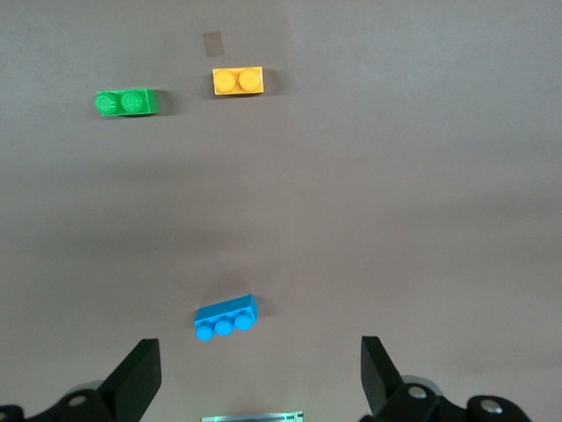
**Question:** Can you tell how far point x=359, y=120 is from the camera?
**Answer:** Point x=359, y=120 appears at a camera distance of 19.2 in.

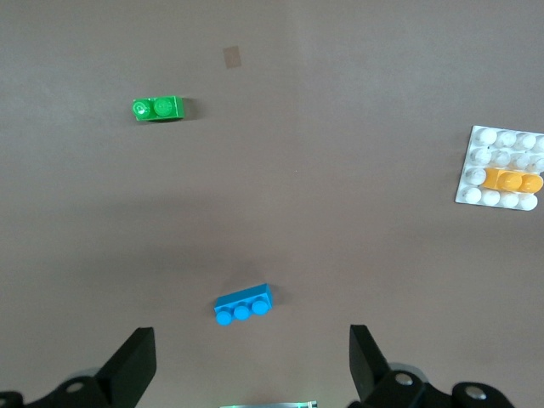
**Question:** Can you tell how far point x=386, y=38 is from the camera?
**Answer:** Point x=386, y=38 appears at a camera distance of 19.6 in.

